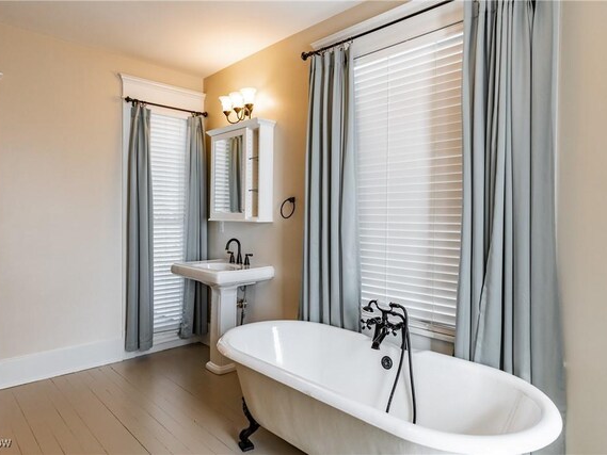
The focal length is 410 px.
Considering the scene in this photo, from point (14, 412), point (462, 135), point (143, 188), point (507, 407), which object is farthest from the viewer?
point (143, 188)

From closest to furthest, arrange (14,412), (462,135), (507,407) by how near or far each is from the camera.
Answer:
(507,407) → (462,135) → (14,412)

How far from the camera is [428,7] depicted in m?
2.39

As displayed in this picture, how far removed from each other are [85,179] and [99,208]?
27 centimetres

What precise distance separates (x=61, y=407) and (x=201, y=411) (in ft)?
3.24

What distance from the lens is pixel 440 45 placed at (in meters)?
2.39

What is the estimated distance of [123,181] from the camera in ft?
12.3

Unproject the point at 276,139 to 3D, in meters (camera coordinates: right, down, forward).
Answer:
(-0.23, -0.75, 3.49)

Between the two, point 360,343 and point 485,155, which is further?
point 360,343

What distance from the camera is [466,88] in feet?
7.05

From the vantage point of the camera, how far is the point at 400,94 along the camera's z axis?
2.58 m

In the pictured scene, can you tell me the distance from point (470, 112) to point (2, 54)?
3386 millimetres

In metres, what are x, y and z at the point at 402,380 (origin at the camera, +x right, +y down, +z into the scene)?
(0.53, 0.82, 2.22)

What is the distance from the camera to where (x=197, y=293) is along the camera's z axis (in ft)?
13.7

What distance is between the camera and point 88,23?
3091 mm

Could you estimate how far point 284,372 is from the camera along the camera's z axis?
1937 mm

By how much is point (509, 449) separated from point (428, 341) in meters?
1.13

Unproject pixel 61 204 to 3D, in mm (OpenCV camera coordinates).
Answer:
(-2041, -198, 3411)

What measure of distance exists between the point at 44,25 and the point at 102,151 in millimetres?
1044

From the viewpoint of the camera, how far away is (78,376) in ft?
11.1

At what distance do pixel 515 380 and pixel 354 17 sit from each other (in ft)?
7.97

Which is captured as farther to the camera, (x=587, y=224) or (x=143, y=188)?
(x=143, y=188)
